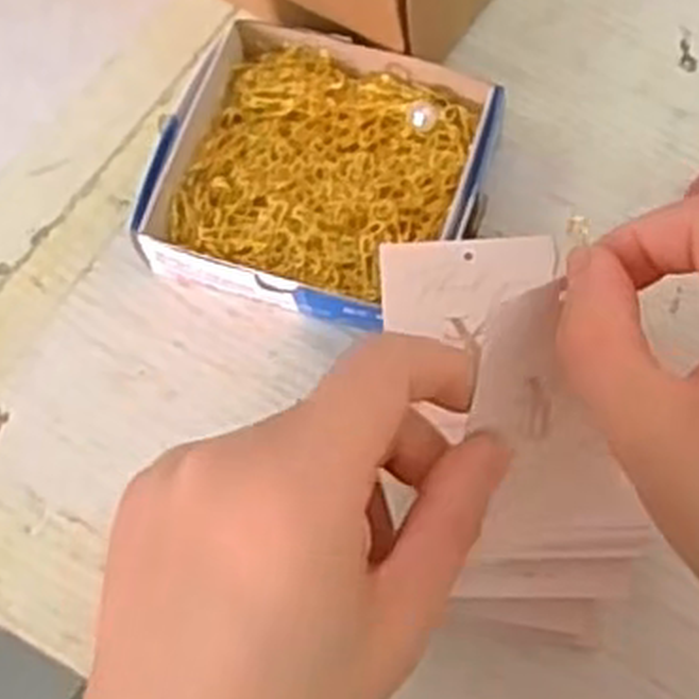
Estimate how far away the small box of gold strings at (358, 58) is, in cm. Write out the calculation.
Edge pixels: (160, 134), (471, 217)
Real size ≈ 11.8 cm
Size in the image = √((471 - 160)² + (217 - 134)²) = 322 px
Focal length ≈ 1120 px
Depth = focal length × real size / size in the image = 1120 × 11.8 / 322 = 41.0 cm
